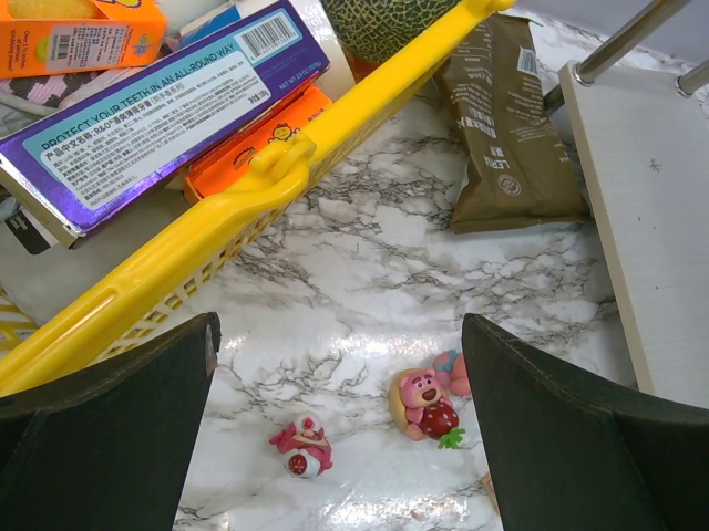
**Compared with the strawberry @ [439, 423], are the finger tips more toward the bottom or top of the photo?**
The finger tips are nearer the top of the photo than the strawberry @ [439, 423].

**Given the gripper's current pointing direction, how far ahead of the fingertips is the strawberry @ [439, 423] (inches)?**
Still 2 inches.

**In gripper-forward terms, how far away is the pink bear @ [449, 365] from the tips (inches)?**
4 inches or so.

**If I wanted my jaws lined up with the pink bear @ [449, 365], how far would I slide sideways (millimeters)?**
91 millimeters to the right.

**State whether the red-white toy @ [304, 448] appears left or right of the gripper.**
I'd say left.

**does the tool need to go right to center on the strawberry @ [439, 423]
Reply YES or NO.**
YES

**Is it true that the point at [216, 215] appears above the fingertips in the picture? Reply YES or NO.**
YES.

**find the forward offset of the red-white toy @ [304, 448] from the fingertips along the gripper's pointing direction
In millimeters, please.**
About 21 millimeters along the axis.

